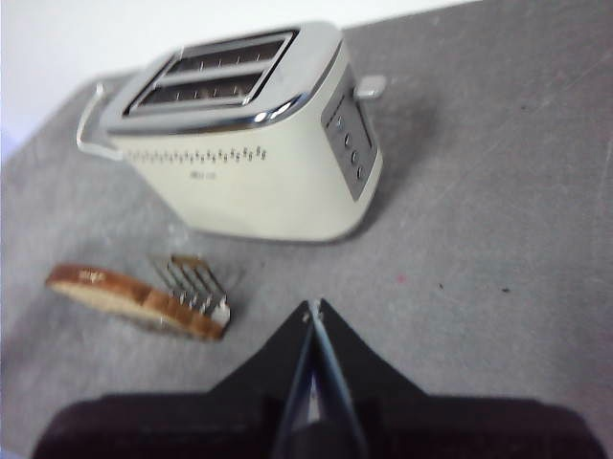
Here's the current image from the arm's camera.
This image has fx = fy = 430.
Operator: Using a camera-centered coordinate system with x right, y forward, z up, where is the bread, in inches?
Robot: (-6.6, 13.7, -2.0)
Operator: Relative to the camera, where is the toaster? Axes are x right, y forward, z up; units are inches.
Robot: (-2.1, 13.7, 3.1)
